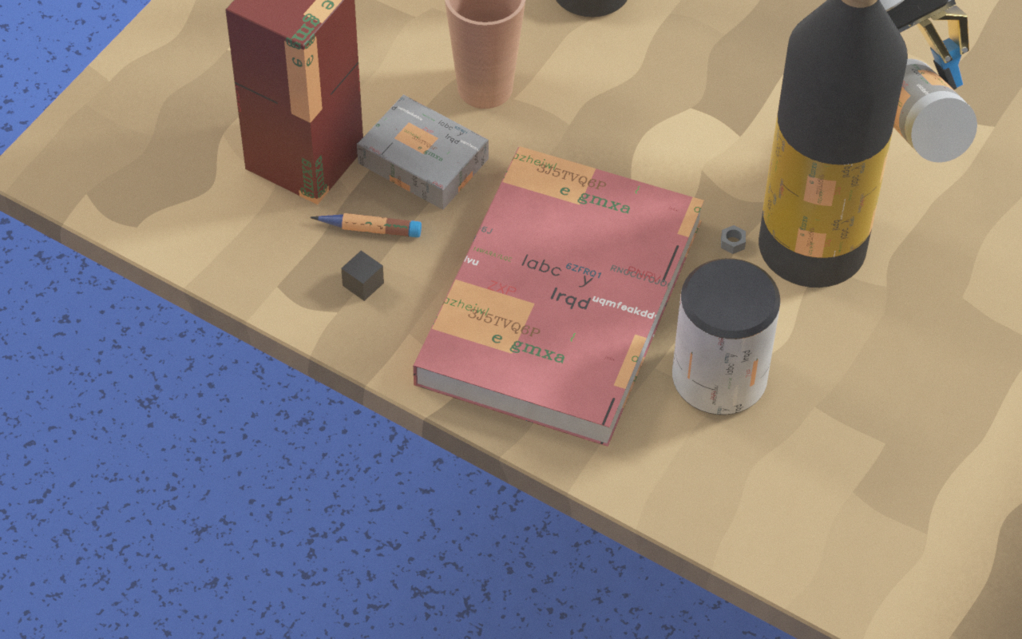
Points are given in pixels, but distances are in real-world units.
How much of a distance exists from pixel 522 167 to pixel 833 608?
0.452 meters

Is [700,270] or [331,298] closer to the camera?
[700,270]

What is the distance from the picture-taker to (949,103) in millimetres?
1867

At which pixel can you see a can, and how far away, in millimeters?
(725, 335), 1785 millimeters

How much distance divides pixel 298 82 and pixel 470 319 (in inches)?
8.90

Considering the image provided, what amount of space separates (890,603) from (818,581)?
0.178 feet

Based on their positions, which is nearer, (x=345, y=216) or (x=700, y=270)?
(x=700, y=270)

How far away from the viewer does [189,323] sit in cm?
272.9

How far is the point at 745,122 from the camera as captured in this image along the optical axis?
2045 mm

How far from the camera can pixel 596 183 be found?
1.970m

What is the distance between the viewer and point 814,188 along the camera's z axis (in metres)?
1.847

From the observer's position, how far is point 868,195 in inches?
73.44

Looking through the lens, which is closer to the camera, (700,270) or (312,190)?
(700,270)

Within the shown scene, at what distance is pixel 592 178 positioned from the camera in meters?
1.973

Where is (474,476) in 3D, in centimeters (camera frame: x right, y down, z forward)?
(-3.9, 16.9, 261.5)

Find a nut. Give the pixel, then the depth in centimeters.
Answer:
[735, 234], 197.0 centimeters

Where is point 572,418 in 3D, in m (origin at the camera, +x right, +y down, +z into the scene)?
(0.047, 0.076, 1.846)

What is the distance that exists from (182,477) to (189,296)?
0.704 m

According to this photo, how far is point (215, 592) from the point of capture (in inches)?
99.57
